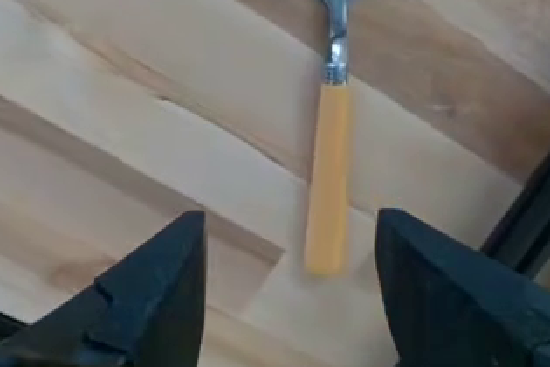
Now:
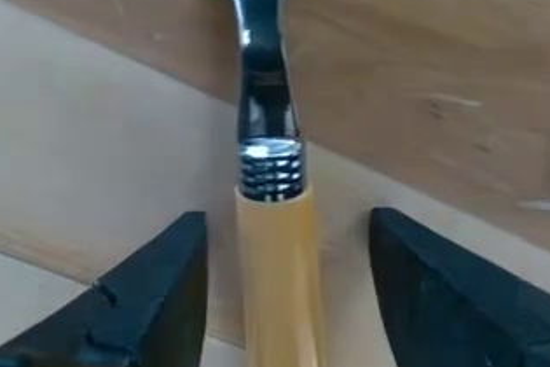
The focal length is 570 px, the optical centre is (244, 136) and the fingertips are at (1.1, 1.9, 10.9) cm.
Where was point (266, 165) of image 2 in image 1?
[332, 70]
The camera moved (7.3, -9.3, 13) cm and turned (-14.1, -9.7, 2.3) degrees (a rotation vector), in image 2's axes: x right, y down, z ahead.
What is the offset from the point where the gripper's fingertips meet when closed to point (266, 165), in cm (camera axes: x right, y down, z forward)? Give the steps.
Same point in image 1: (332, 70)
Lens distortion: small
Without the rotation = (332, 70) rotated by (14.1, 9.7, -2.3) degrees = (438, -92)
Shift in y = -92 - 165 = -257 px
Pixels from centre = -92 - 136 = -228 px
Depth = (focal length · move down - pixels from centre · move ahead) / shift = (570 · (-9.3) - (-228) · 13) / (-257) = (-5301 - (-2964)) / (-257) = -2337 / (-257) = 9.1 cm
Right of the camera = (x - centre x) · depth / focal length = (266 - 244) · 9.1 / 570 = 0.4 cm
Down from the camera = (y - centre y) · depth / focal length = (165 - 136) · 9.1 / 570 = 0.5 cm
From the fingertips = (right, down, depth) - fingertips = (0.4, 0.5, 9.1) - (1.1, 1.9, 10.9) = (-0.7, -1.4, -1.8) cm
Is that point where the fingertips would close? no
